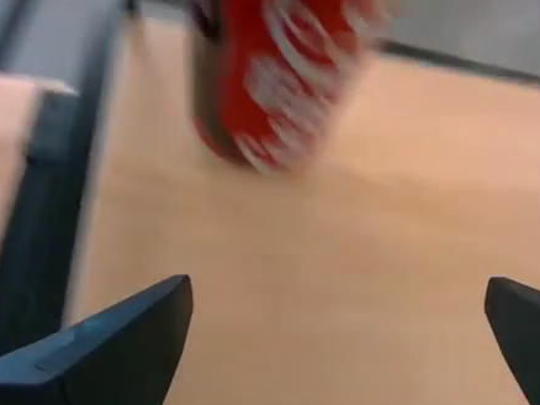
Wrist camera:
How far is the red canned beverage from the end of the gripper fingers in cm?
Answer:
7.8
